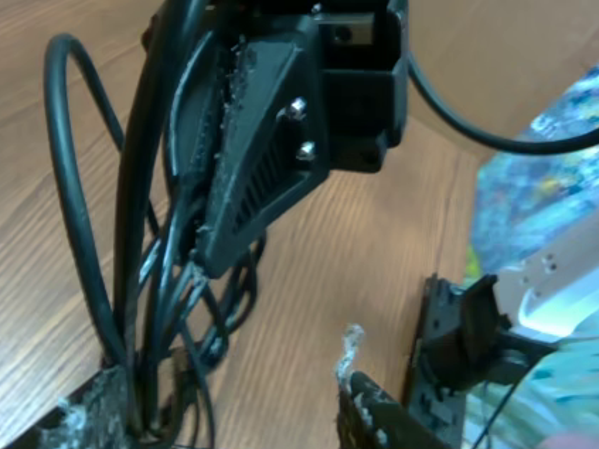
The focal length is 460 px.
**Question:** How much more distant than the spot at pixel <169, 61> is the spot at pixel <407, 291>?
a: 45.6 inches
b: 21.9 inches
**Answer:** b

**Question:** distance from the spot at pixel <319, 366> to the spot at pixel <293, 252>?
a: 2.9 inches
b: 5.9 inches
**Answer:** b

**Question:** camera to the spot at pixel <319, 366> distance pls
a: 20.6 inches
b: 91.0 inches
c: 43.3 inches
**Answer:** a

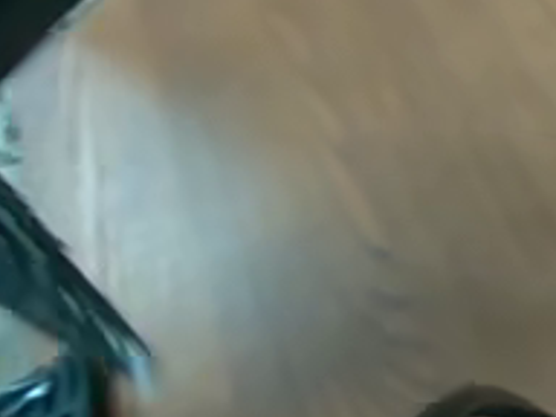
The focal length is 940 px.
**Question:** distance from the spot at pixel <470, 13> to the spot at pixel <244, 146>?
a: 7.0 inches
b: 4.4 inches
c: 11.1 inches
**Answer:** a

**Question:** camera to the spot at pixel <221, 21> distance pls
a: 62.0 inches
b: 30.2 inches
**Answer:** b

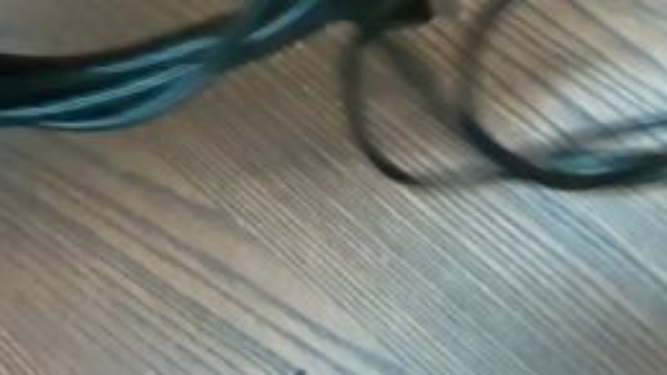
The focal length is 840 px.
**Question:** distance from the spot at pixel <370, 170> to the spot at pixel <393, 229>?
a: 0.3 inches
b: 0.5 inches
c: 2.1 inches
d: 1.0 inches
**Answer:** d

**Question:** camera to the spot at pixel <124, 314> distance pls
a: 4.5 inches
b: 2.4 inches
c: 8.3 inches
d: 15.5 inches
**Answer:** d

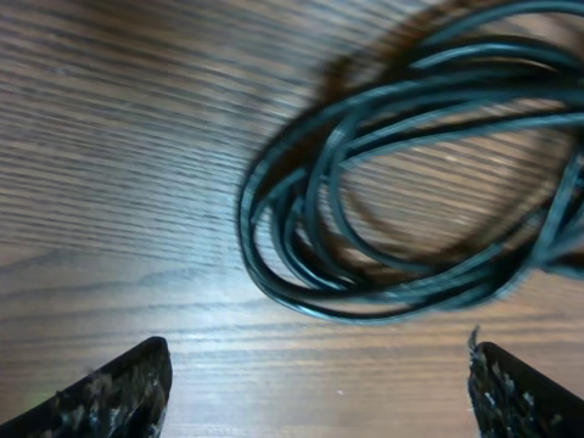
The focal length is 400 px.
**Question:** distance from the spot at pixel <437, 198> to the spot at pixel <90, 71>?
a: 3.2 inches
b: 4.5 inches
**Answer:** b

**Question:** camera to the spot at pixel <250, 74> distance pls
a: 4.4 inches
b: 8.8 inches
**Answer:** a

